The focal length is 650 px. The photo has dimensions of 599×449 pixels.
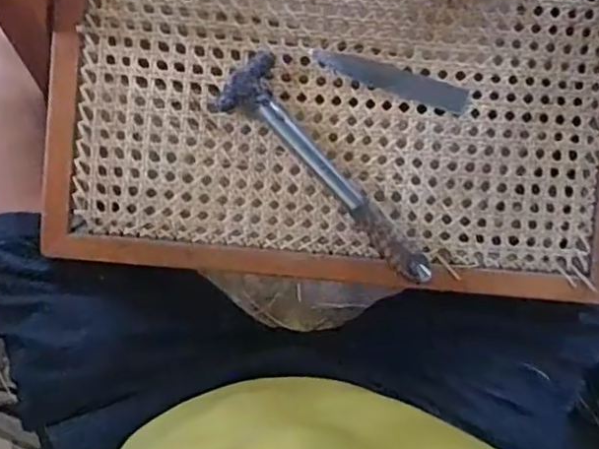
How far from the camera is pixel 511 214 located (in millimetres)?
570

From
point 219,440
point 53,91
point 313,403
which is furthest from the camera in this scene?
point 53,91

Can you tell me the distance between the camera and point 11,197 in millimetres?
580

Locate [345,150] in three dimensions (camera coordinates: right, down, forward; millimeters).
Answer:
(39, -64, 561)

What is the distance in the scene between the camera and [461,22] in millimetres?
558

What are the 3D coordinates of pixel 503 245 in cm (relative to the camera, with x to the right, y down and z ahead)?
(17.7, 1.8, 57.2)

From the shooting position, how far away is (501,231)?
0.572m

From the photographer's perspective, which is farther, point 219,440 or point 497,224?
point 497,224

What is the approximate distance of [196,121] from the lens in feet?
1.801

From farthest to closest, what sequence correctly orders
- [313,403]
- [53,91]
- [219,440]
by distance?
[53,91], [313,403], [219,440]

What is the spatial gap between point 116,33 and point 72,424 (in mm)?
345

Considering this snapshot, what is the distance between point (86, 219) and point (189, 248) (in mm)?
93

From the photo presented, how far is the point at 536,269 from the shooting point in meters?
0.573

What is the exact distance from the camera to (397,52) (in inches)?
21.87

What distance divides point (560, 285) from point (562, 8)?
23.6 cm

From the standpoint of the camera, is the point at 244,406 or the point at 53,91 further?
the point at 53,91

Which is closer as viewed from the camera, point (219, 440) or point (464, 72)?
point (219, 440)

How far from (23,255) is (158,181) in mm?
145

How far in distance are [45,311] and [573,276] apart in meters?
0.467

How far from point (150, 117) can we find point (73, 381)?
0.811 ft

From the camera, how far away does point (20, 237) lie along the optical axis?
0.577 meters

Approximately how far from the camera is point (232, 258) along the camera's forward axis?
0.575 m

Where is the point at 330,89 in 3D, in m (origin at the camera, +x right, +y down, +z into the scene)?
(0.026, -0.116, 0.555)
